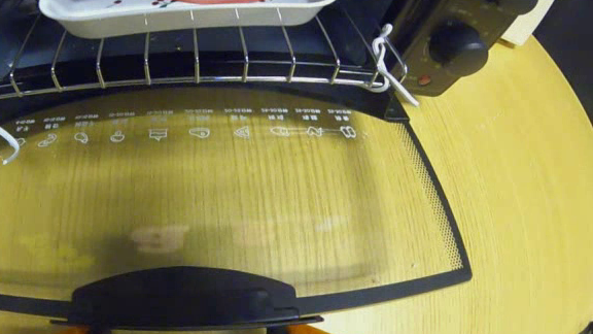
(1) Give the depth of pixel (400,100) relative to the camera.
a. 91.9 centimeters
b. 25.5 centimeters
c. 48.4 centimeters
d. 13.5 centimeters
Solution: b.
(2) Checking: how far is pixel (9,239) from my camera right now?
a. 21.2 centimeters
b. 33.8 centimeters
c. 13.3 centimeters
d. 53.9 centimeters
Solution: c.
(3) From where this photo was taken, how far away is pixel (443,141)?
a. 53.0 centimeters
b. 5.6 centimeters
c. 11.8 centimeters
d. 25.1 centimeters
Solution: d.
